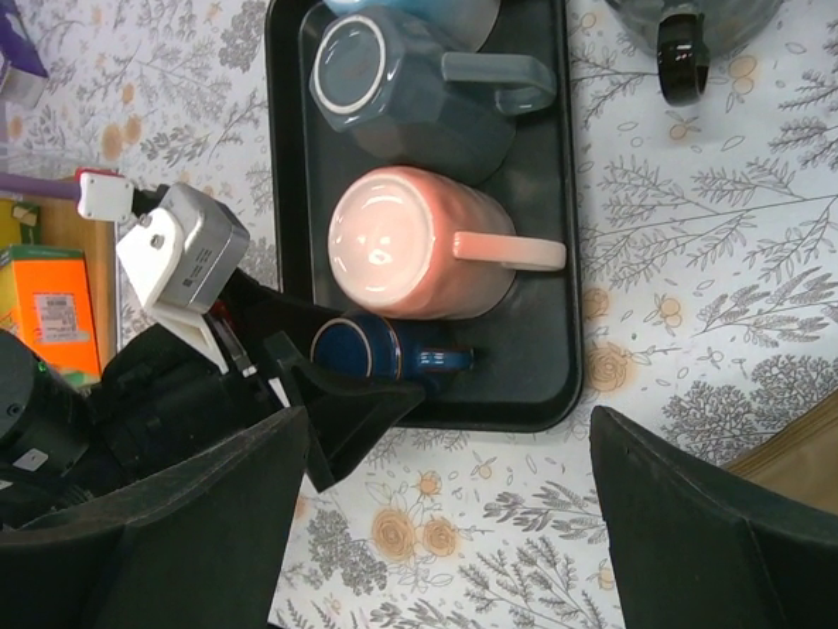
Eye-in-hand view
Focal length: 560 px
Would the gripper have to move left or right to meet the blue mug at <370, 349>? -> Hmm, left.
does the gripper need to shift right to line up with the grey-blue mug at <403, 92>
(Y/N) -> N.
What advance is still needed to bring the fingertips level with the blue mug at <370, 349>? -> The blue mug at <370, 349> is 12.2cm ahead.
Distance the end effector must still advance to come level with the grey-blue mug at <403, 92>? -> It's 19.0cm.
